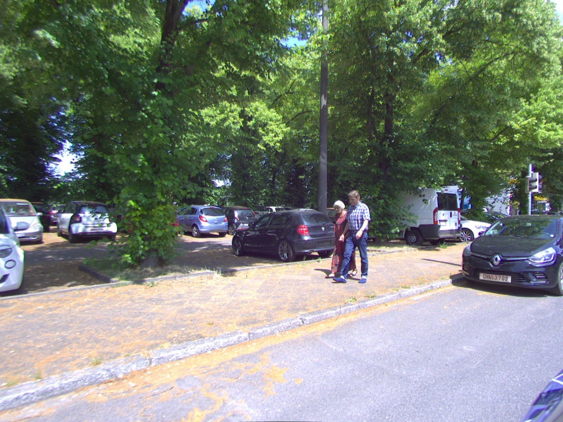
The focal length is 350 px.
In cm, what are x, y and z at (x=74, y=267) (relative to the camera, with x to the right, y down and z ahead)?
(-528, 139, 893)

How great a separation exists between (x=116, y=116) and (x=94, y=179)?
10772mm

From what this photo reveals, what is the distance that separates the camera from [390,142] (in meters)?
12.7

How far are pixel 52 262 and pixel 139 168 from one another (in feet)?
16.0

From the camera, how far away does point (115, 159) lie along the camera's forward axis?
6.37 m

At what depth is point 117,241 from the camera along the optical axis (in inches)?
290

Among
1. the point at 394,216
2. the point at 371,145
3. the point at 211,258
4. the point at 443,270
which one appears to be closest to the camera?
the point at 443,270

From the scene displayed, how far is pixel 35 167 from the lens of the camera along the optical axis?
32431 millimetres

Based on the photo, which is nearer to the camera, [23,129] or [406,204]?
[406,204]

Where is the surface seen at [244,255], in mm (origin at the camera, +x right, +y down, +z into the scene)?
(-1192, 1400, 11369)

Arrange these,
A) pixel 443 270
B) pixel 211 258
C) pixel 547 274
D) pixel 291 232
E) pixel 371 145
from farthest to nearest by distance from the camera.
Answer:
pixel 371 145, pixel 211 258, pixel 291 232, pixel 443 270, pixel 547 274

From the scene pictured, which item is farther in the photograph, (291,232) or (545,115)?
(545,115)

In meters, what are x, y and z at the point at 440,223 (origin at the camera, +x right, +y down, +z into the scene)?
(5.82, 0.43, 12.80)

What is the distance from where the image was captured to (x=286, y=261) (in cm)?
973

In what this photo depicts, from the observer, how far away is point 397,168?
492 inches

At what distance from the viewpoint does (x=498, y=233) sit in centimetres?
749

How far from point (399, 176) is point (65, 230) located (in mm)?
13266

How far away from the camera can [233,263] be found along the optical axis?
9.42 meters

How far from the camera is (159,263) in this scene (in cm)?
749

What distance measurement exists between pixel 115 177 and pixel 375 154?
8667 millimetres

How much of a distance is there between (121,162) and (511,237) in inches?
306

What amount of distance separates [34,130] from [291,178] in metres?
33.9

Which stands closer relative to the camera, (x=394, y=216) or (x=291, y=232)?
(x=291, y=232)
